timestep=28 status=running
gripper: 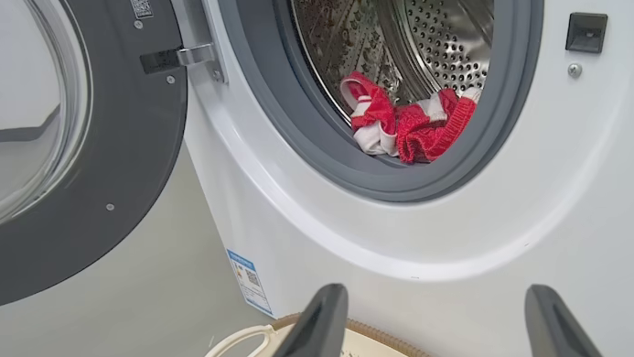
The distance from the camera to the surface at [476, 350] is 41.6 centimeters.
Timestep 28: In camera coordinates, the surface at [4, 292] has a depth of 52.5 centimeters.
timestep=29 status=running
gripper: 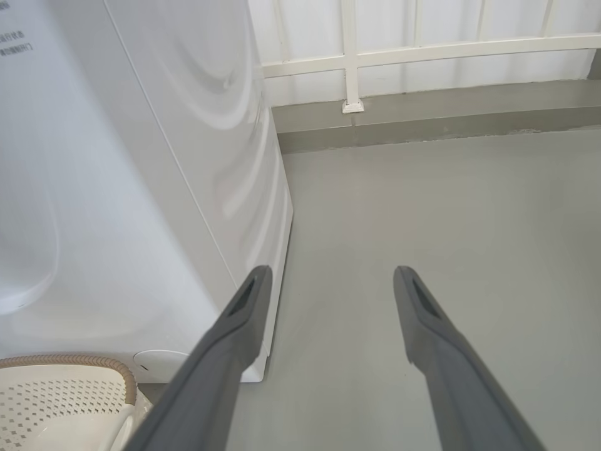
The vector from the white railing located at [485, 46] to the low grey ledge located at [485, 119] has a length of 23.6 centimeters.
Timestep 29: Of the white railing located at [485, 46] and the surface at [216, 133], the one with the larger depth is the white railing located at [485, 46].
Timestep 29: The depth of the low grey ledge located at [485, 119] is 96.6 centimeters.
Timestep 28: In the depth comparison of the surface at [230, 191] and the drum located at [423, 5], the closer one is the surface at [230, 191].
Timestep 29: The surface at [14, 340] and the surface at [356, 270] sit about 55.1 centimeters from each other.
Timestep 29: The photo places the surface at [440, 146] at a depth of 98.8 centimeters.
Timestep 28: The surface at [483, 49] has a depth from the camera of 69.9 centimeters.
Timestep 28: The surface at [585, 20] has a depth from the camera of 26.4 centimeters.
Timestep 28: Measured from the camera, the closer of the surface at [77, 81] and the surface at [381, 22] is the surface at [77, 81].
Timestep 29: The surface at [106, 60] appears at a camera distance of 21.1 centimeters.
